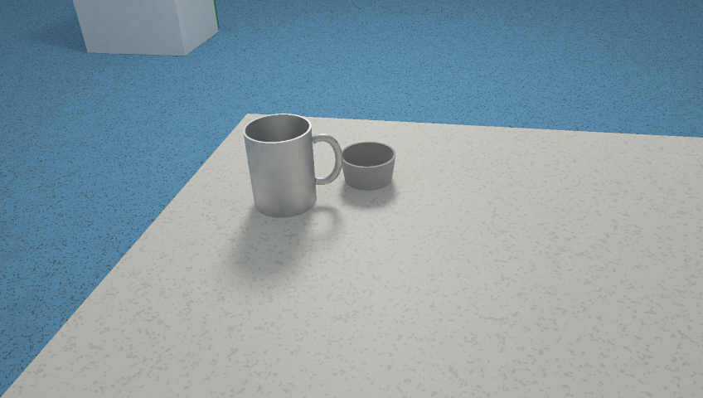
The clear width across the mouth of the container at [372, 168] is 0.071 meters.
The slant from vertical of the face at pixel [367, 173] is 7°.
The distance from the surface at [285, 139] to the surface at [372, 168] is 0.123 meters.
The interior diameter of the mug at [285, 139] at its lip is 0.080 meters.
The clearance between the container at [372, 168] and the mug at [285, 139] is 0.017 meters.
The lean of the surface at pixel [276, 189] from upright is 1°.
